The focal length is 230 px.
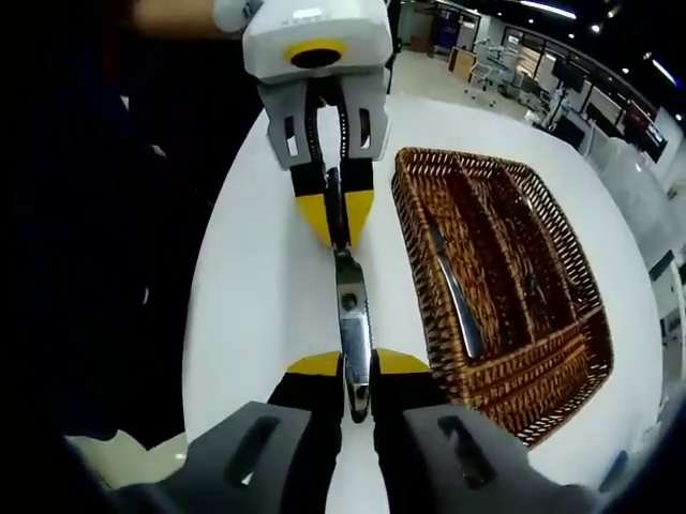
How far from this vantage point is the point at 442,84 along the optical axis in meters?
2.843

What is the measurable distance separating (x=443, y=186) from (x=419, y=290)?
0.163m

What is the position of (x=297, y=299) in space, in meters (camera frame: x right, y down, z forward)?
(-0.057, 0.049, 0.213)

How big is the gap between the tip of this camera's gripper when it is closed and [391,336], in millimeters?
79

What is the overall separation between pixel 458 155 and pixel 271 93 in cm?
25.2

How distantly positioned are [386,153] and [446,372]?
0.315 metres

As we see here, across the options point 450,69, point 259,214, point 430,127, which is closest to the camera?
point 259,214

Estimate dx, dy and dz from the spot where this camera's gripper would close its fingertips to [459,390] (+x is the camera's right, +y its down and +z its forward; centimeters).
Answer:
(6.4, 4.6, 0.0)

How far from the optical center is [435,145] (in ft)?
1.199

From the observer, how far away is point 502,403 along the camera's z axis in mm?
149

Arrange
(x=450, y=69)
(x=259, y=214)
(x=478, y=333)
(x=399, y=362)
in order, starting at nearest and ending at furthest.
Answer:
(x=399, y=362)
(x=478, y=333)
(x=259, y=214)
(x=450, y=69)

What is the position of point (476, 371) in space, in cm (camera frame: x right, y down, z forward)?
(8.9, 9.0, 13.3)

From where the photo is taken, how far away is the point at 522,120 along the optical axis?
2.544 meters

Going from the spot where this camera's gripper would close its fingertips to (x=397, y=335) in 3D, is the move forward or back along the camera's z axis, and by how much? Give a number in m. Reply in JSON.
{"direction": "forward", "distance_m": 0.072}

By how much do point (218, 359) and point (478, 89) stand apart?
14.999ft

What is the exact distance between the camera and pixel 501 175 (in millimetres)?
274

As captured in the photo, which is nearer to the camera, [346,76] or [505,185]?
[346,76]

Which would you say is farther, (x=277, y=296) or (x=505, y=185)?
(x=505, y=185)

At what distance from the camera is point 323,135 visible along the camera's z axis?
0.367 metres

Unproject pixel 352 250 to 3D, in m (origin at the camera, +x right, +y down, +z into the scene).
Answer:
(-0.004, 0.000, 0.245)

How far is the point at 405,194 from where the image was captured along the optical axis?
0.237 m

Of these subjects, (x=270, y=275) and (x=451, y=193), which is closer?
(x=270, y=275)

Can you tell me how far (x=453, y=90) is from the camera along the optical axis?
271.8 centimetres

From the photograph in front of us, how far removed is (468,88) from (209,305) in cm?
463.9

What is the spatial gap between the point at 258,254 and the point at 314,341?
0.370 feet

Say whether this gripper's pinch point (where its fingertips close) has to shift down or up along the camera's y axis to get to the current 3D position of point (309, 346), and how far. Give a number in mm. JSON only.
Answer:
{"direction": "down", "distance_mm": 33}

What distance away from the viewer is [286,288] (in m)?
0.218
